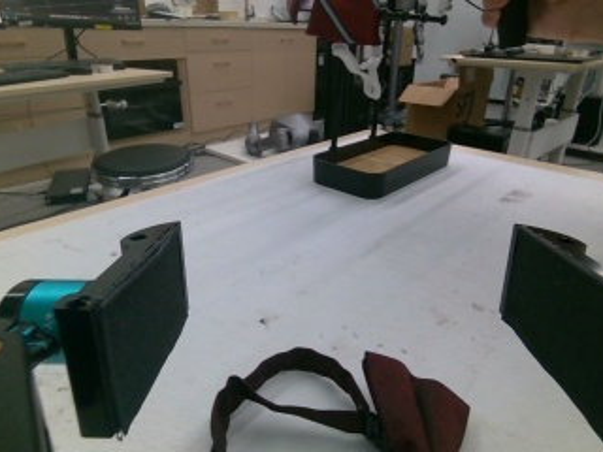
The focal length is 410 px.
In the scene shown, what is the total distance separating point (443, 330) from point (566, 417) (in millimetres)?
76

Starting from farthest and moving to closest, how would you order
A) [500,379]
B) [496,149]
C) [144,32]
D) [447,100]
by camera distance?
[144,32] > [447,100] > [496,149] > [500,379]

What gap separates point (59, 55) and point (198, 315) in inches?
96.36

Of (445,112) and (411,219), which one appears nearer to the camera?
(411,219)

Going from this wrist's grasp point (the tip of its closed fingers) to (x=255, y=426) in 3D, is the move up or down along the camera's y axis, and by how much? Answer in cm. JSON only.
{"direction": "down", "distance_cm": 8.8}

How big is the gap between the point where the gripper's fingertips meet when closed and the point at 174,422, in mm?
138

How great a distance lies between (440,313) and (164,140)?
2830 mm

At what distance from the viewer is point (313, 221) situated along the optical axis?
40.0 cm

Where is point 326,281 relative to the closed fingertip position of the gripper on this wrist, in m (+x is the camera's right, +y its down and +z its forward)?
(0.009, 0.034, 0.192)

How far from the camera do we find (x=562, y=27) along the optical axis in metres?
0.33

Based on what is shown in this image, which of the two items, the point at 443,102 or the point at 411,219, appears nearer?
the point at 411,219

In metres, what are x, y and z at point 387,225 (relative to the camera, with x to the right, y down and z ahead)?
(0.082, -0.001, 0.393)

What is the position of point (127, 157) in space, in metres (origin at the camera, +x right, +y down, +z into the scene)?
(-0.575, -0.227, 1.350)

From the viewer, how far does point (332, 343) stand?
245mm

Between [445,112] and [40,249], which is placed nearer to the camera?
[40,249]

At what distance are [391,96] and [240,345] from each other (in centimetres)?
341.9

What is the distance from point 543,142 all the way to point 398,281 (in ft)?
7.34

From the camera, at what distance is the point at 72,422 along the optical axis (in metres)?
0.19

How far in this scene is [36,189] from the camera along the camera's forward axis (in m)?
2.19

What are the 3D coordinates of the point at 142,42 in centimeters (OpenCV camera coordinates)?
(-96.1, -110.9, 246.0)

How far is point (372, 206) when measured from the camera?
433 millimetres

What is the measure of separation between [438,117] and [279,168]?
1.90 m

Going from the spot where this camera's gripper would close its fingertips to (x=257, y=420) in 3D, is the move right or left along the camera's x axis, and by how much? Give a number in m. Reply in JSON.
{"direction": "left", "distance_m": 0.031}

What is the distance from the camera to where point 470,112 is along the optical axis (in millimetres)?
2346

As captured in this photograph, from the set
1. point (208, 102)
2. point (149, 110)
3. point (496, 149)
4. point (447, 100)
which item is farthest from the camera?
point (208, 102)

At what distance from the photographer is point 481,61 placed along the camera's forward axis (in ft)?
6.14

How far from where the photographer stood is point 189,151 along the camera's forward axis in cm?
139.8
